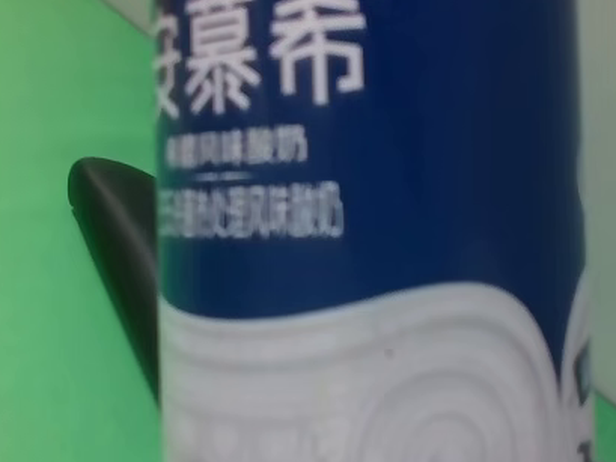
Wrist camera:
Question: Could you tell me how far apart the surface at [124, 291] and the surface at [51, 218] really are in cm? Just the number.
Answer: 7.3

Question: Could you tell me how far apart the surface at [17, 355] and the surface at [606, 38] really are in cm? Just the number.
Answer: 32.3

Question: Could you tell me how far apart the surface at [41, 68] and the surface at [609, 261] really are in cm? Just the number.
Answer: 37.3

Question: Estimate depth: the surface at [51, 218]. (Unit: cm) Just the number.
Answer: 51.7

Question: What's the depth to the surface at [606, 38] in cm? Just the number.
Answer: 44.6

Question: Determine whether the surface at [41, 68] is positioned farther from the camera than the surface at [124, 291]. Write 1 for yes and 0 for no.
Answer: 1

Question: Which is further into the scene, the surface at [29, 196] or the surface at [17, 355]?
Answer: surface at [29, 196]

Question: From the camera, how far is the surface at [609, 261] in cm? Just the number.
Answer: 48.7

